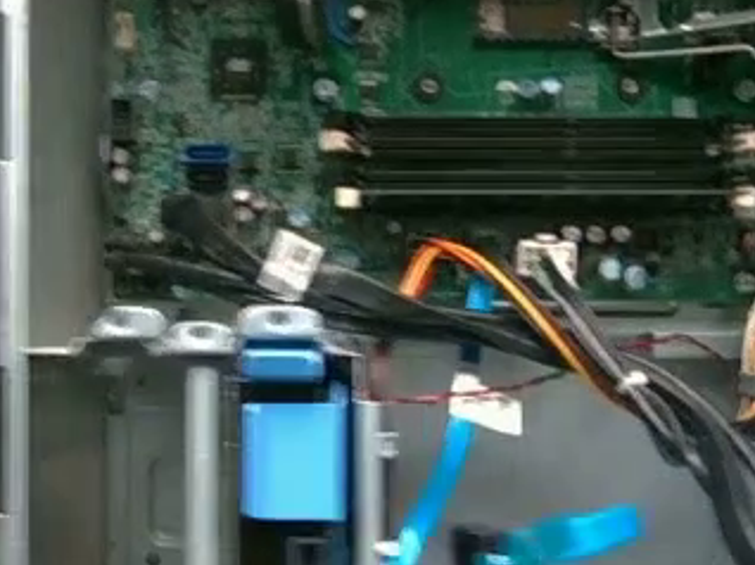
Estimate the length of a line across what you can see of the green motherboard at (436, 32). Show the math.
Actual size ≈ 22.7 cm
Edge pixels: (113, 23), (735, 42)
Apparent size = √((735 − 113)² + (42 − 23)²) = 622 px
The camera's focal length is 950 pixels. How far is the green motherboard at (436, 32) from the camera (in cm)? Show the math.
Depth = focal length × actual size ÷ apparent size = 950 × 22.7 ÷ 622 = 34.7 cm
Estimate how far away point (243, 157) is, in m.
0.35
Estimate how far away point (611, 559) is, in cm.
36.8
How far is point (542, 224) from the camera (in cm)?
34.1
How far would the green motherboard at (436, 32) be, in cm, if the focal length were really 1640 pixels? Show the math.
Depth = focal length × actual size ÷ apparent size = 1640 × 22.7 ÷ 622 = 59.9 cm
